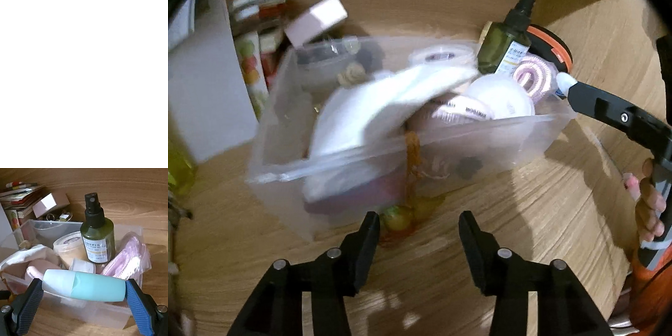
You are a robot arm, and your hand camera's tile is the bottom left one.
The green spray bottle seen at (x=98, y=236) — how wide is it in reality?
1.6 inches

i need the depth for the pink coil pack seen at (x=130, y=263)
5.7 inches

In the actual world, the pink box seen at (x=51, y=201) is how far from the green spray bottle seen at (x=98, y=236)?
8.0 inches

